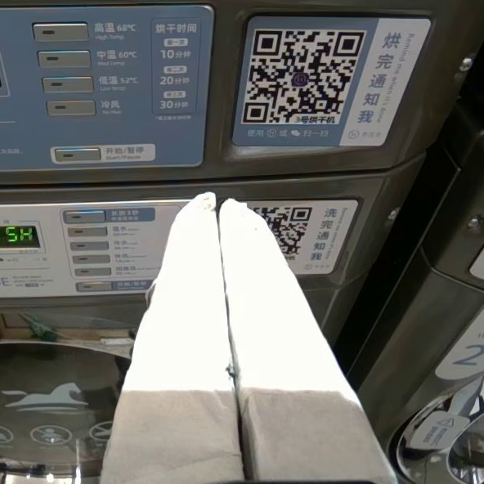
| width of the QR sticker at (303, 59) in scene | 62mm |
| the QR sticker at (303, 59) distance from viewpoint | 299mm |
